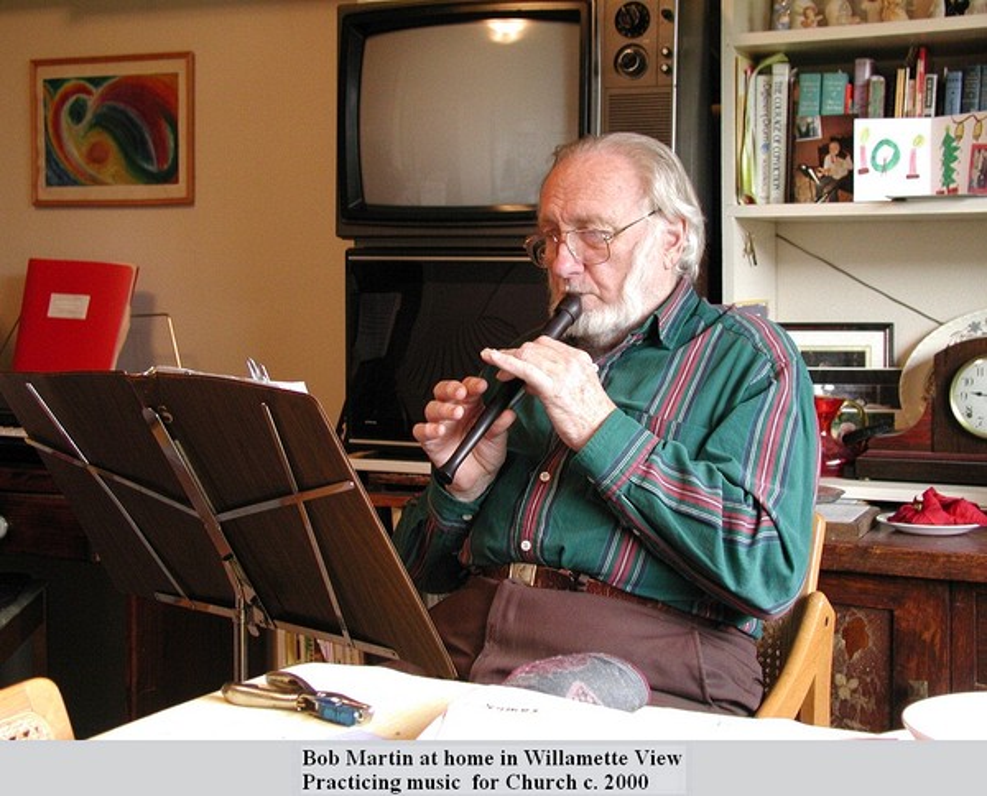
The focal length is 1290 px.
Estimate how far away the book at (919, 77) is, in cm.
231.4
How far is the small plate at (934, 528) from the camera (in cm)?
206.6
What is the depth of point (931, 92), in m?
2.314
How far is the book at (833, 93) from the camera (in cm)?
240.2
